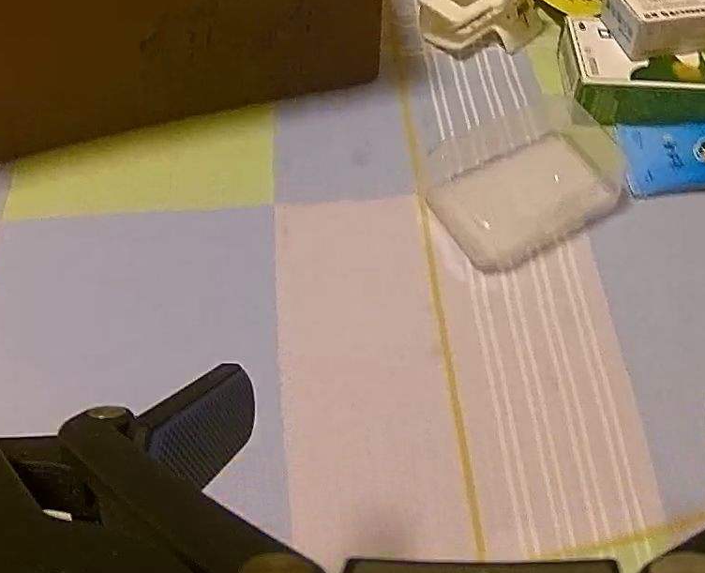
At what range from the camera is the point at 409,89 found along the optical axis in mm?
363

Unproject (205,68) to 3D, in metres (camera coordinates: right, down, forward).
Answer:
(-0.075, -0.105, 0.330)

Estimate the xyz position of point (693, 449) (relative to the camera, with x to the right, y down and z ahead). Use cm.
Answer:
(13.9, 7.2, 26.3)

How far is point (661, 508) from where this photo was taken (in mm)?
253

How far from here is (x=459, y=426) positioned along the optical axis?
0.28m

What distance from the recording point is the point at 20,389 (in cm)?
28.8

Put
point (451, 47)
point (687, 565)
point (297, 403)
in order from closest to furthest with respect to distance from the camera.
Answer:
point (687, 565) → point (297, 403) → point (451, 47)

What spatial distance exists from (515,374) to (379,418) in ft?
0.20

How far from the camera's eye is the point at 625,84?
1.058ft

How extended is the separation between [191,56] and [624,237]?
0.23 meters

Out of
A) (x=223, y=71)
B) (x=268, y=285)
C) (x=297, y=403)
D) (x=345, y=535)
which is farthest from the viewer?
(x=223, y=71)

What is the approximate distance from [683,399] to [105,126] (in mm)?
311

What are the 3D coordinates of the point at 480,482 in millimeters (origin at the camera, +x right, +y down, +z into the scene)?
(48, 78, 265)

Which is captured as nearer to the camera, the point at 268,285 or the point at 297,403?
the point at 297,403

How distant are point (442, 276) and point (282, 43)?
0.451 ft

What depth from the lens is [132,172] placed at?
343mm

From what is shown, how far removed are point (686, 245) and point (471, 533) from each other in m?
0.17

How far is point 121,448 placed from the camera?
98mm

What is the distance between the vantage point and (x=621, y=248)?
1.019 ft

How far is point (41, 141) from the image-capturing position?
344 mm

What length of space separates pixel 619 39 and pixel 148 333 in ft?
0.90

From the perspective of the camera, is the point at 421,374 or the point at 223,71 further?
the point at 223,71

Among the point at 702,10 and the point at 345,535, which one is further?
the point at 702,10
